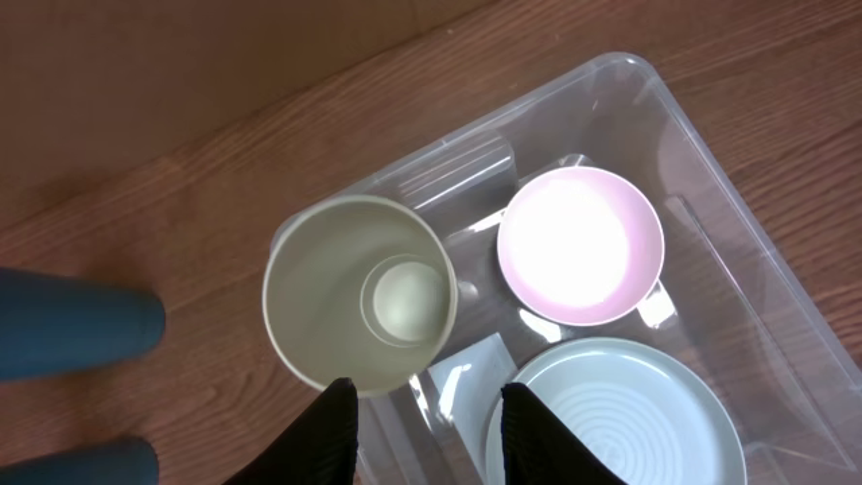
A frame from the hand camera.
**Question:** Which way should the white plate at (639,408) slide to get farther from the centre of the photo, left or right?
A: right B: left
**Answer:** A

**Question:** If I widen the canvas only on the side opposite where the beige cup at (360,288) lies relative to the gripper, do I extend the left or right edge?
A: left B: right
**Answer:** B

